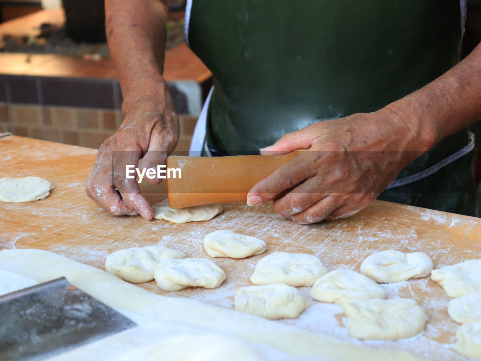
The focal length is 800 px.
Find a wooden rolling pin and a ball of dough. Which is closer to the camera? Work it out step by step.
Wooden rolling pin: pixel (218, 177), depth ≈ 91.7 cm
Ball of dough: pixel (385, 319), depth ≈ 73.8 cm
Comparison: 73.8 < 91.7
Closer: ball of dough
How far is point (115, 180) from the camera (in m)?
0.947
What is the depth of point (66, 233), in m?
0.910
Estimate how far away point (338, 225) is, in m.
0.924
